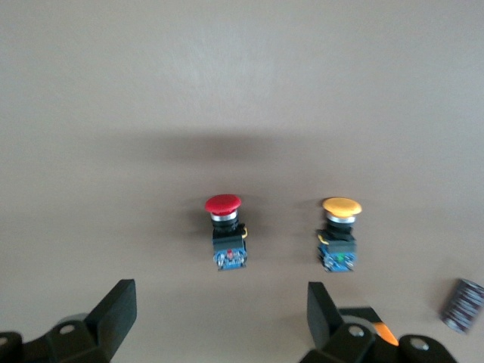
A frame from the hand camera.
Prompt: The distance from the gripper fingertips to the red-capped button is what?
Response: 15.0 centimeters

